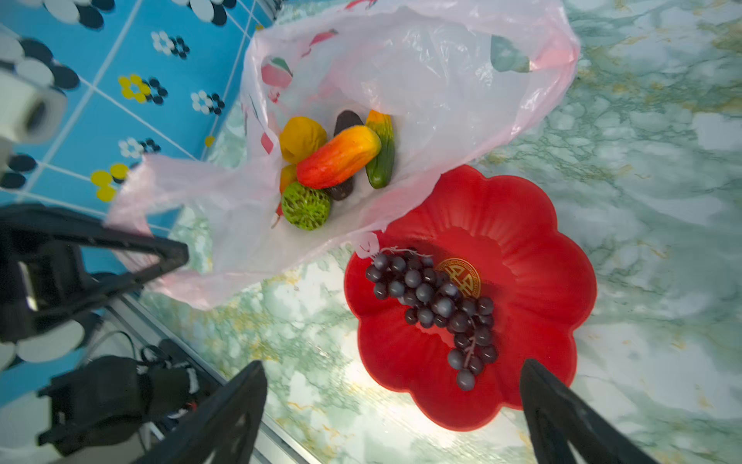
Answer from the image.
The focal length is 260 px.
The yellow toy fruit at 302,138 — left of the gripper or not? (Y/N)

Y.

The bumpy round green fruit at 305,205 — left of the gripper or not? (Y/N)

Y.

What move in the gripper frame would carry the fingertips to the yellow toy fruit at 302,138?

The TCP reaches the yellow toy fruit at 302,138 after a tool-frame translation of 11.9 centimetres left, 3.1 centimetres up and 31.0 centimetres forward.

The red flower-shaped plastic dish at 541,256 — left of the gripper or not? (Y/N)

N.

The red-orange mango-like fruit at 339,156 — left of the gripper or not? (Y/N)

Y.

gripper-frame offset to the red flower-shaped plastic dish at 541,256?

It's 16.0 centimetres right, 5.9 centimetres down and 16.8 centimetres forward.

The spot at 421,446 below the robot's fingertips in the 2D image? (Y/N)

Y.

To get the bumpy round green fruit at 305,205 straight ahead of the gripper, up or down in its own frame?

For pointing at the bumpy round green fruit at 305,205, the required vertical shift in gripper coordinates is down.

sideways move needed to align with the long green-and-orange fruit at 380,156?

0.9 centimetres left, approximately.

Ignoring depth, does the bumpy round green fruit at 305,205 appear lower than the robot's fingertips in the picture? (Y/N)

N.

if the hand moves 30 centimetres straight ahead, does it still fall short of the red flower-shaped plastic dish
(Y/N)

N.

